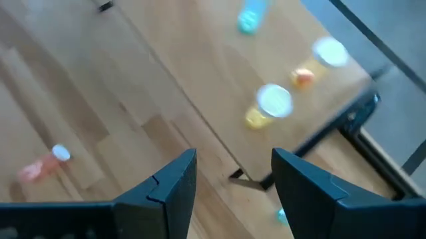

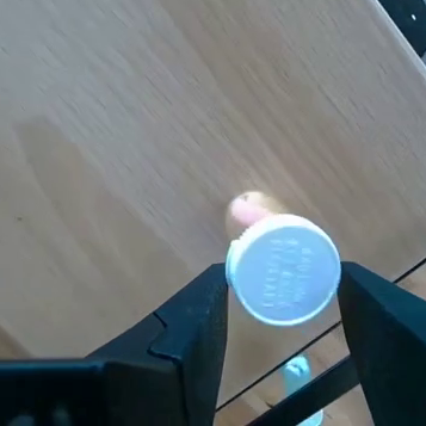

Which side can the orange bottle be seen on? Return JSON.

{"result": "right"}

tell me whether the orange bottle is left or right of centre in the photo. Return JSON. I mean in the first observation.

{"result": "left"}

